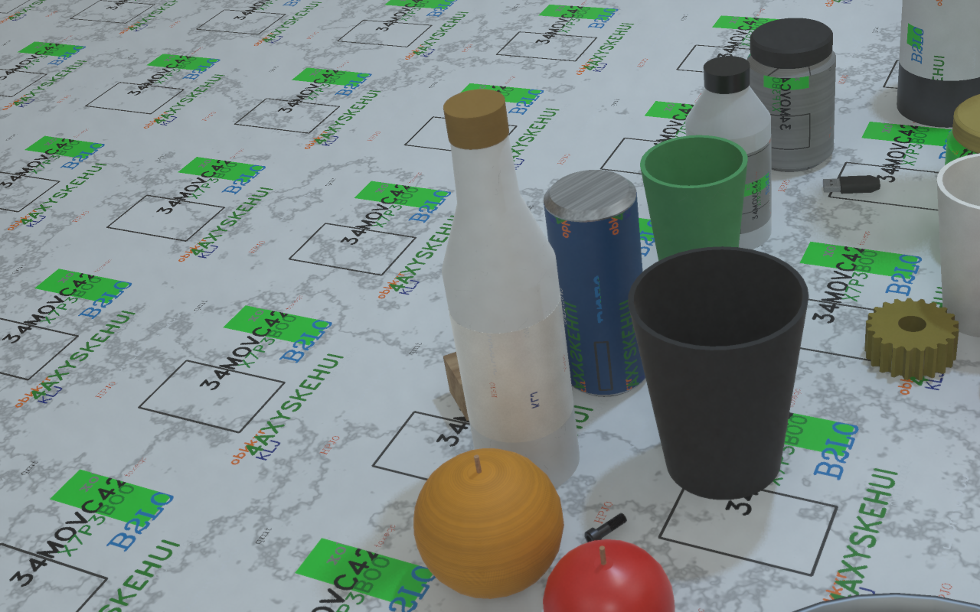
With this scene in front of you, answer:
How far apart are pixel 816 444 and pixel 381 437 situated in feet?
0.843

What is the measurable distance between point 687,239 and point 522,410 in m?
0.191

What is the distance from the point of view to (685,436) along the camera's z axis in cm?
67.5

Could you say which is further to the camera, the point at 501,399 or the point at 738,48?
the point at 738,48

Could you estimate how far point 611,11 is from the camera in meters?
1.260

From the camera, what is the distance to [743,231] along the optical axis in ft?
2.891

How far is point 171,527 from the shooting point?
2.425 ft

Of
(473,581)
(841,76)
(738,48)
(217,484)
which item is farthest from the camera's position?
(738,48)

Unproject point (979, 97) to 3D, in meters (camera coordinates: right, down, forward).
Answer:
(0.318, -0.135, 0.830)

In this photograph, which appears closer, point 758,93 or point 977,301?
point 977,301

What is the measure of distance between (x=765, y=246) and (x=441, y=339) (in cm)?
23.7

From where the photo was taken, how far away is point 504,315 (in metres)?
0.650

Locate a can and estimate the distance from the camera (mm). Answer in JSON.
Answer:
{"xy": [597, 277], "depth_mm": 727}

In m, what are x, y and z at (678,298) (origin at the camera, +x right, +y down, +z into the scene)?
(0.104, -0.004, 0.704)

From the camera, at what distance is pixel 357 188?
1.037 m

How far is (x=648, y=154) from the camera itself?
0.823 meters

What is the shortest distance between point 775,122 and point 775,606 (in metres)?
0.425

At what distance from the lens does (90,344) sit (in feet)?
2.965

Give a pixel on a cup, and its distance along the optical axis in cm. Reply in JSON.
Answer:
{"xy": [694, 205], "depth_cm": 79.1}
